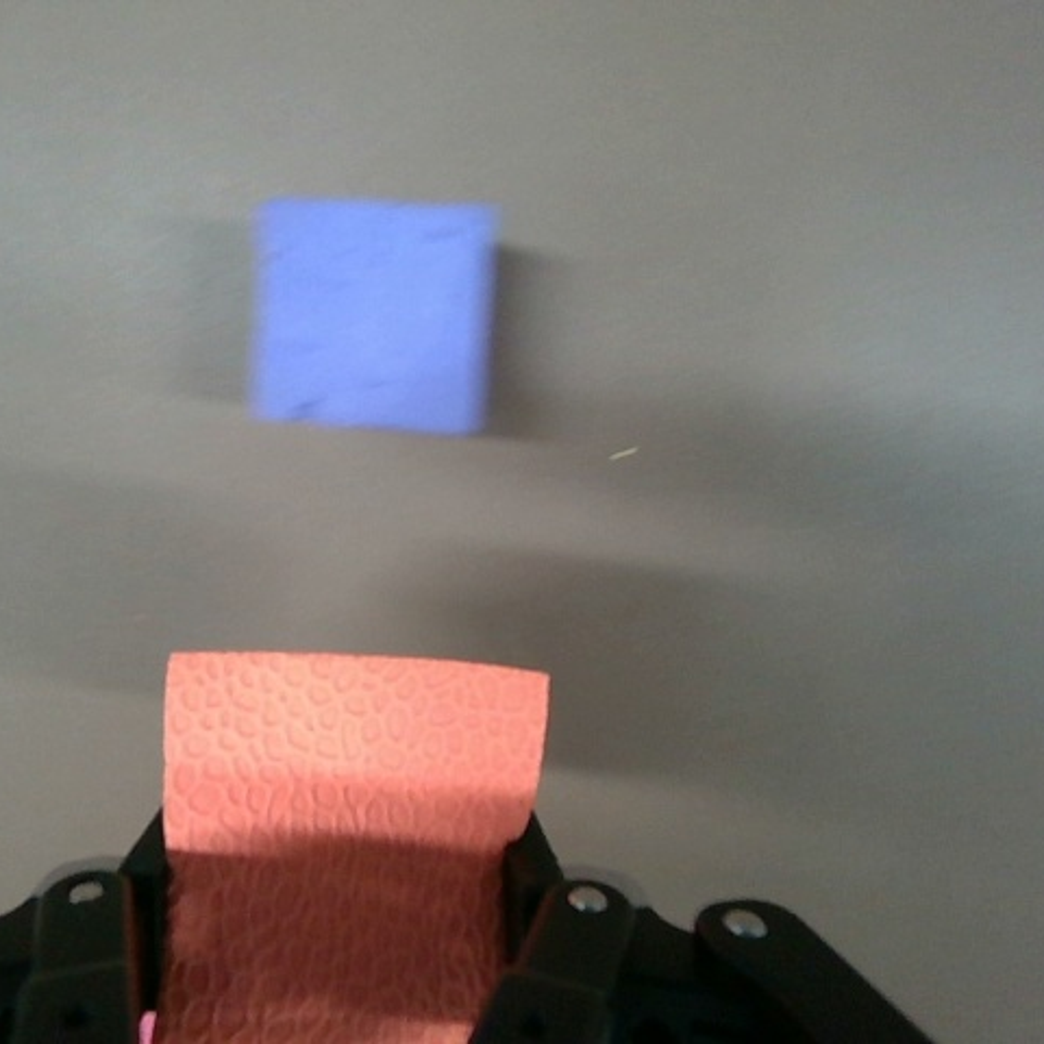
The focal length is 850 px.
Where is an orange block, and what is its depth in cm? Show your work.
Position in the image: (346, 799)
Edge pixels: (168, 846), (499, 855)
Size in pixels = √((499 − 168)² + (855 − 846)²) = 331 px
Physical size ≈ 5.0 cm
Depth = focal length × physical size ÷ size in pixels = 850 × 5.0 ÷ 331 = 12.8 cm
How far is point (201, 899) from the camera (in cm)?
12.5
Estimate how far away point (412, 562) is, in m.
0.299
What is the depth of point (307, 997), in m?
0.124
